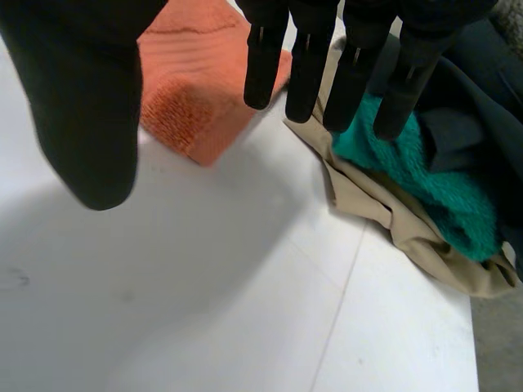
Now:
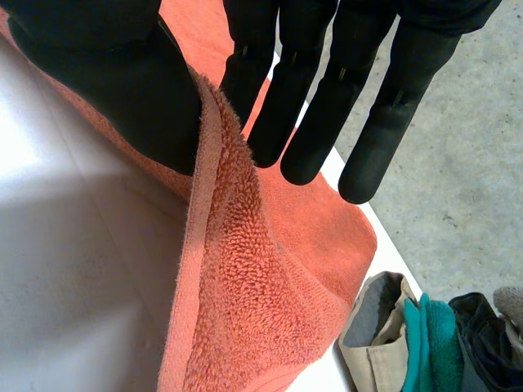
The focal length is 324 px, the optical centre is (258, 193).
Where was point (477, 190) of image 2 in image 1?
out of view
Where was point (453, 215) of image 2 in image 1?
out of view
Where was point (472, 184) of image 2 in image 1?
out of view
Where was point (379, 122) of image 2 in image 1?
moved
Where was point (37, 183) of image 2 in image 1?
out of view
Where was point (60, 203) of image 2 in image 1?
out of view
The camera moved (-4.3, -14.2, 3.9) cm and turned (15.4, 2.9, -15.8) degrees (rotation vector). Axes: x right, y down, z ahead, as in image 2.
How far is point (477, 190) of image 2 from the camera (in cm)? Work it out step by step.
In image 1: out of view, so can't triangulate
Depth ≈ 54.4 cm
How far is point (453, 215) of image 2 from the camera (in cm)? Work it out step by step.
In image 1: out of view, so can't triangulate
Depth ≈ 56.6 cm
